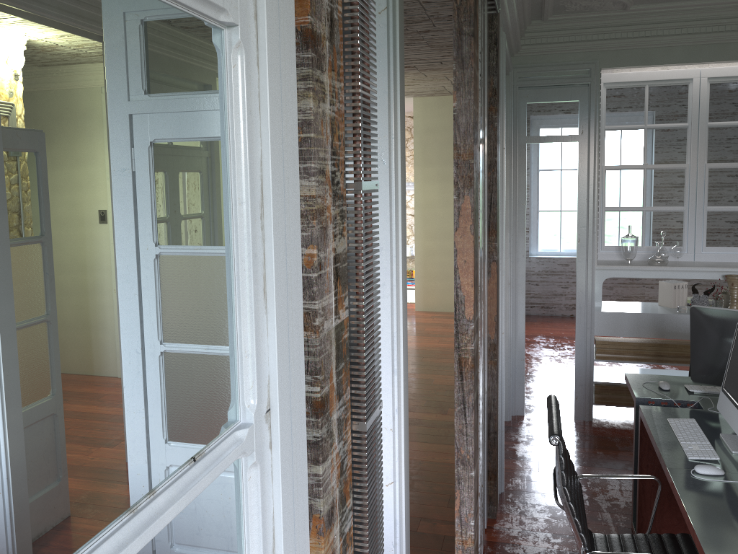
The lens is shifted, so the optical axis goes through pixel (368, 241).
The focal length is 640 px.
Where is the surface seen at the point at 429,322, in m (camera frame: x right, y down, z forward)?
(0.80, 1.06, 8.36)

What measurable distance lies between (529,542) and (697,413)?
1.07 m

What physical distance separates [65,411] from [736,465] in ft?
9.08

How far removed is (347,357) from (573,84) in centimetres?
425

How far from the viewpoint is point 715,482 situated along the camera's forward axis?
7.87 feet

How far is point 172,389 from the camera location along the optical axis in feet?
1.98

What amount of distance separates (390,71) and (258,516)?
194 cm

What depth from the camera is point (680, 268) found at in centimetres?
466

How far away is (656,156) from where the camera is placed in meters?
4.95

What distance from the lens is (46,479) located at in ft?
1.47

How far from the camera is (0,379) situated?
41 centimetres

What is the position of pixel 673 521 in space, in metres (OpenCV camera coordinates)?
(1.52, 1.40, 3.18)

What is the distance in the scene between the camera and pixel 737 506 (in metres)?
2.22

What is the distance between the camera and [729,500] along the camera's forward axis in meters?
2.26

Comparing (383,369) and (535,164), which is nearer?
(383,369)

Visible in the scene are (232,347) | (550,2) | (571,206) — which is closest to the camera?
(232,347)

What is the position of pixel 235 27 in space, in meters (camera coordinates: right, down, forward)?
(-0.15, -0.23, 0.70)

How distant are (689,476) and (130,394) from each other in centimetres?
251

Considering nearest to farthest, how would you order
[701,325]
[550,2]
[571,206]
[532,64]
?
[701,325] < [550,2] < [532,64] < [571,206]

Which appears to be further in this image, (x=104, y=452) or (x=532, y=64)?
(x=532, y=64)

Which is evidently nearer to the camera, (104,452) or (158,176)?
(104,452)

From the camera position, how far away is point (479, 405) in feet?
9.67

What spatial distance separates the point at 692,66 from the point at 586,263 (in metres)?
1.70
